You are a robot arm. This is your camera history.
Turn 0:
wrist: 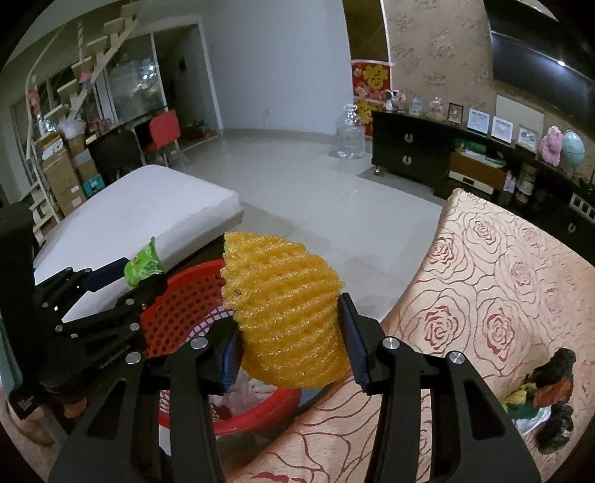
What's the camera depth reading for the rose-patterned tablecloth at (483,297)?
approximately 238 mm
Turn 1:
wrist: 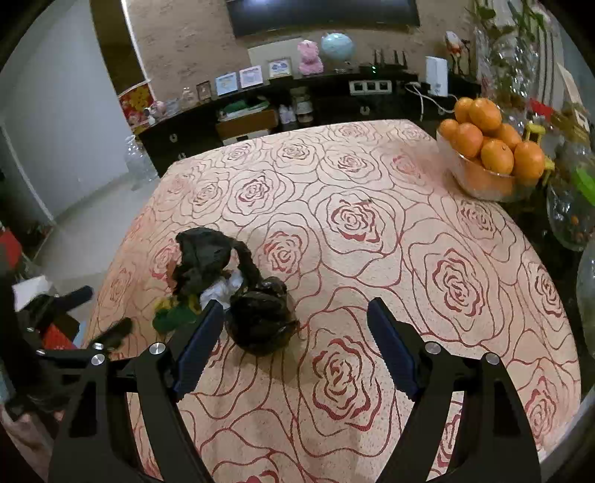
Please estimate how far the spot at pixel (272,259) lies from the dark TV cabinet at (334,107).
approximately 1099 mm
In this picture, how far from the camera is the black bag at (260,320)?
approximately 170 mm
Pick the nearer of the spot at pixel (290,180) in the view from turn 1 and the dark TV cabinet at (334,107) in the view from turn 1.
the spot at pixel (290,180) in the view from turn 1
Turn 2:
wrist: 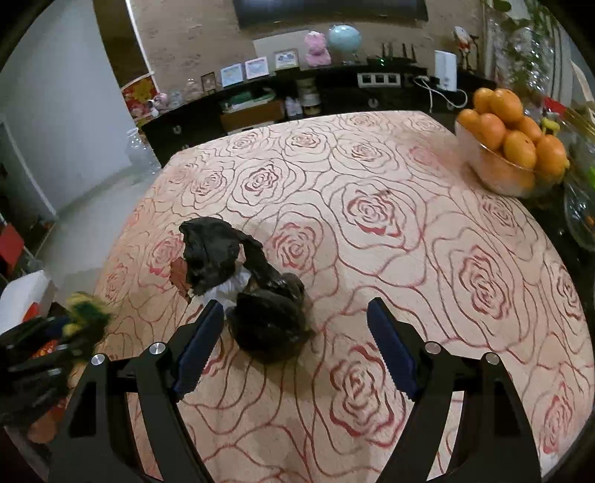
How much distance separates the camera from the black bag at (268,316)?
approximately 149 mm
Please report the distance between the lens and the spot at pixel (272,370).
approximately 154 mm
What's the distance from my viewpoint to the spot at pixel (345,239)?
approximately 225 mm
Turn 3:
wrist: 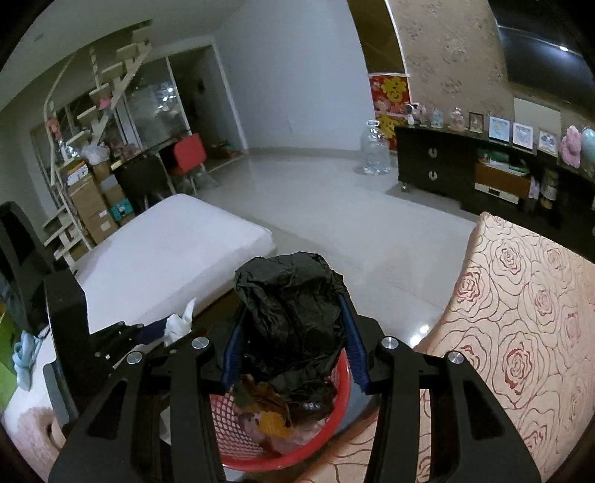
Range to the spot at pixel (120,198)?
approximately 1781 mm
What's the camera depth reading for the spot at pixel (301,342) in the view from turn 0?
approximately 95 mm
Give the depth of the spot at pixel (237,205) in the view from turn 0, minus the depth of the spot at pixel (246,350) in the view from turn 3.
426 mm
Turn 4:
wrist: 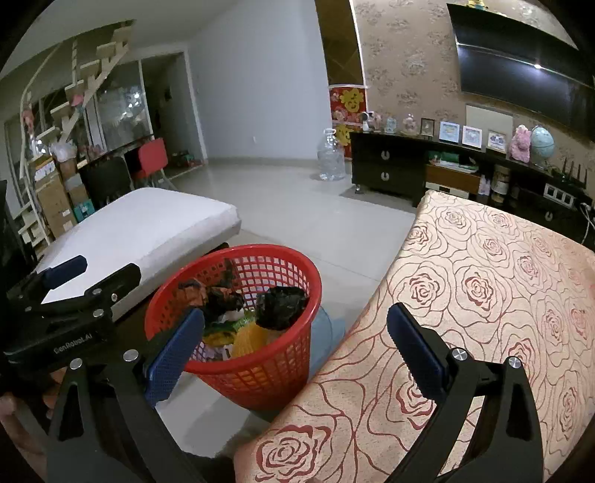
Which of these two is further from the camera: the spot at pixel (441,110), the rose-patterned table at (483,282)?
the spot at pixel (441,110)
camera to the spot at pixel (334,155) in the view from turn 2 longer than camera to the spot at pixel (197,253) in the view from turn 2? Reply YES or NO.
YES
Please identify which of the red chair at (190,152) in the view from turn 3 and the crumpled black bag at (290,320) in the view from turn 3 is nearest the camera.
the crumpled black bag
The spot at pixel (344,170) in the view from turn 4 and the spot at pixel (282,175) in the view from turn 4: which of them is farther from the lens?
the spot at pixel (282,175) in the view from turn 4
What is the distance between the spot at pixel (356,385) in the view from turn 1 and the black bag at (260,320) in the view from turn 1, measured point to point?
approximately 93 mm
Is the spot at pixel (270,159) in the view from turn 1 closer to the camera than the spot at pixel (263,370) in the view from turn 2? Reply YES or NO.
NO
